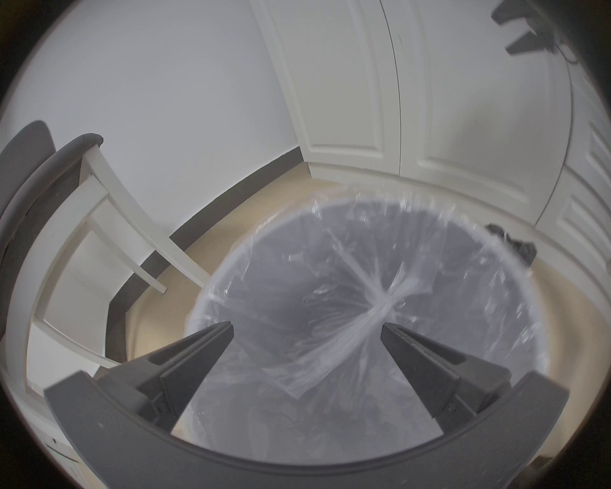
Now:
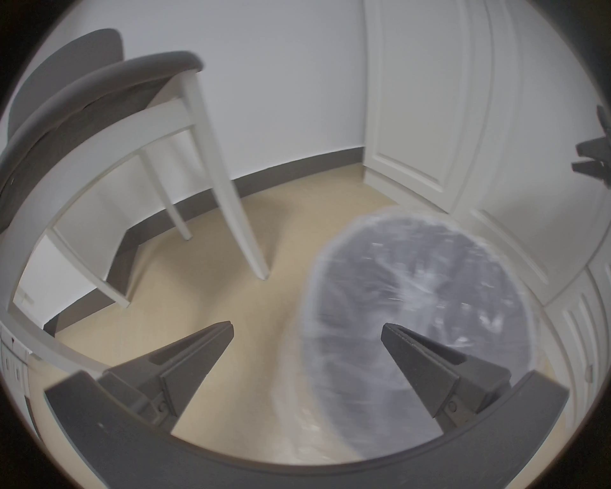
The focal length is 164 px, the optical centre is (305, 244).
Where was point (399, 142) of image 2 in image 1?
[325, 126]
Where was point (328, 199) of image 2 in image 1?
[281, 206]
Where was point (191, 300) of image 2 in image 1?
hidden
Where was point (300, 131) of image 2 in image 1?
[234, 152]
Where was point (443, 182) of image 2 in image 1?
[381, 146]
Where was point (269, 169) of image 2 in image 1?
[217, 199]
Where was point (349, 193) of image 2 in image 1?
[300, 193]
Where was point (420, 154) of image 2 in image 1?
[348, 129]
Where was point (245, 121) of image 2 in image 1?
[178, 163]
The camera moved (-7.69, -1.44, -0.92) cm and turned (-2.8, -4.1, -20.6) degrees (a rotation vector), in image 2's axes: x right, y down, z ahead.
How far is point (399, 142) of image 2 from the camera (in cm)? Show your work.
Same point in image 1: (325, 126)
Lens distortion: too large to triangulate
Depth by eye ≈ 43.9 cm
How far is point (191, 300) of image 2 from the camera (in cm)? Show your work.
Same point in image 1: hidden, so can't triangulate
Depth by eye ≈ 36.9 cm
